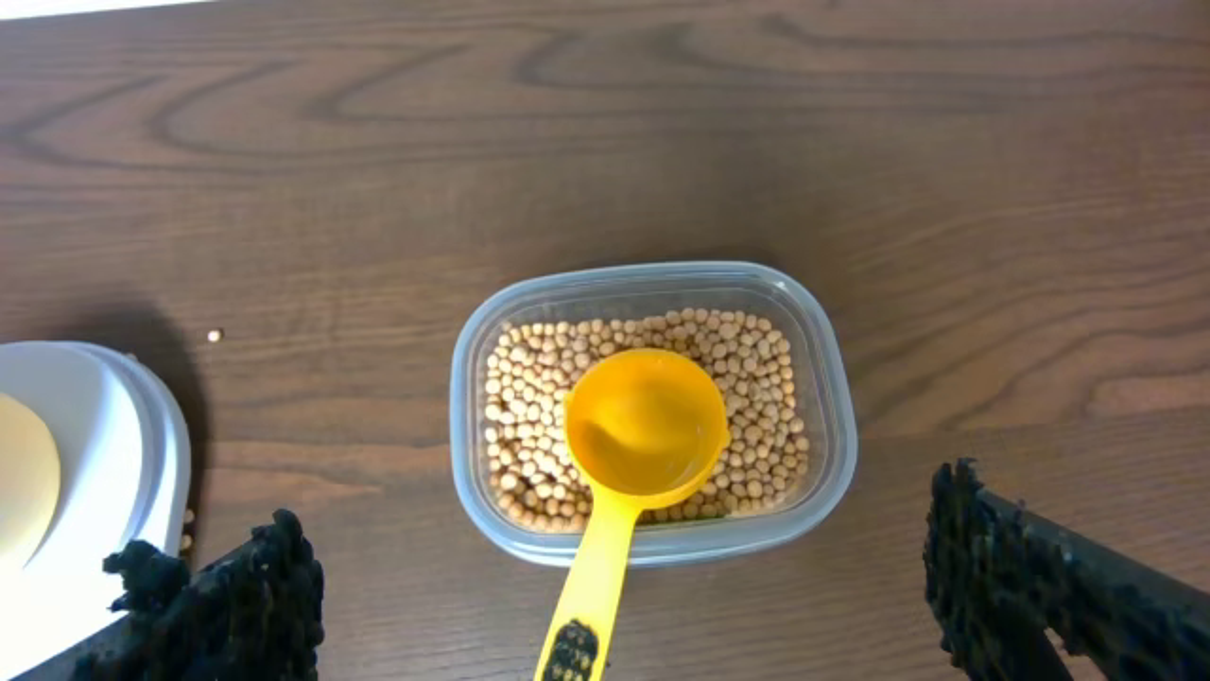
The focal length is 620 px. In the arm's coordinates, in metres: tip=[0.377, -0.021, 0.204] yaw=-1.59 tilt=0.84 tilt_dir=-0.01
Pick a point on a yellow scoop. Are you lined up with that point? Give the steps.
Yellow scoop: at (645, 426)
Spot straight below the gripper: (602, 584)
Gap right in the picture ≈ 0.018 m
Gap up in the picture ≈ 0.061 m
Picture right, in the arm's axes = (cos(yaw), sin(yaw)) = (cos(-1.59), sin(-1.59)) = (-0.019, -1.000)
Picture up, in the arm's axes = (-sin(yaw), cos(yaw)) = (1.000, -0.019)
Move = gap right * picture right + gap up * picture up = 0.018 * (-0.019, -1.000) + 0.061 * (1.000, -0.019) = (0.061, -0.019) m
Goal = tip + move = (0.377, -0.021) + (0.061, -0.019) = (0.438, -0.040) m
Length of the move = sqrt(0.061^2 + (-0.019)^2) = 0.064 m
Lined up (within 0.02 m)? 0.064 >= 0.02, so no
